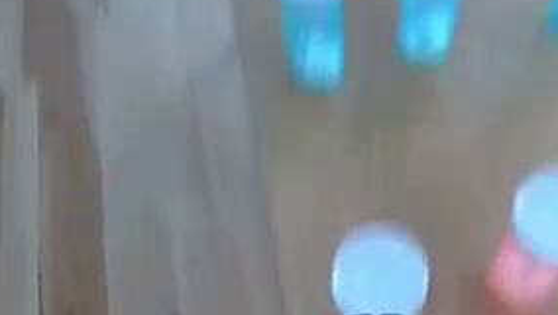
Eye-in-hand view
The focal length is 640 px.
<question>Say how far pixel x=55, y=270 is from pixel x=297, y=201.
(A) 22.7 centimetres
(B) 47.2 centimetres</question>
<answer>A</answer>
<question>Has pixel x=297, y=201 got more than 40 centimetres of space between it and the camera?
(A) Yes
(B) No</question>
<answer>B</answer>
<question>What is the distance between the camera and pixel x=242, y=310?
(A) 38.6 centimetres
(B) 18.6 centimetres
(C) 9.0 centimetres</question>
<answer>A</answer>
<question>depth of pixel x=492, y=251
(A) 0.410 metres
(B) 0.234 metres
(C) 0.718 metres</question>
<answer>B</answer>
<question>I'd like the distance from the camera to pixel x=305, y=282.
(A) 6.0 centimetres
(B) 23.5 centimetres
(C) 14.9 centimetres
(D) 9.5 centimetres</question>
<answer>B</answer>
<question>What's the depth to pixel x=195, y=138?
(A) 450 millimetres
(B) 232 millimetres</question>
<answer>A</answer>
